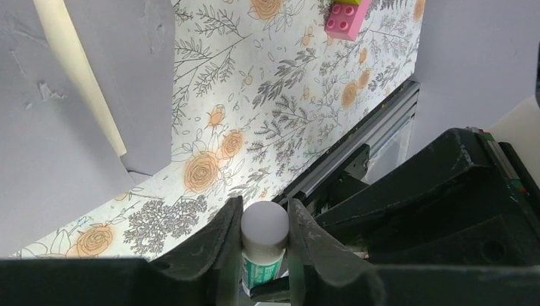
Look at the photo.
camera-to-spot at pixel (426, 180) distance:
13.9 cm
farther object (the spot at pixel (51, 221) | the spot at pixel (246, 94)):
the spot at pixel (246, 94)
the spot at pixel (90, 104) camera range:
20.7 cm
the spot at pixel (90, 104) → the spot at pixel (426, 180) length:
19.9 cm
the spot at pixel (111, 57) distance to camera:
21.1 cm
the spot at pixel (264, 299) depth estimate:
16.5 cm
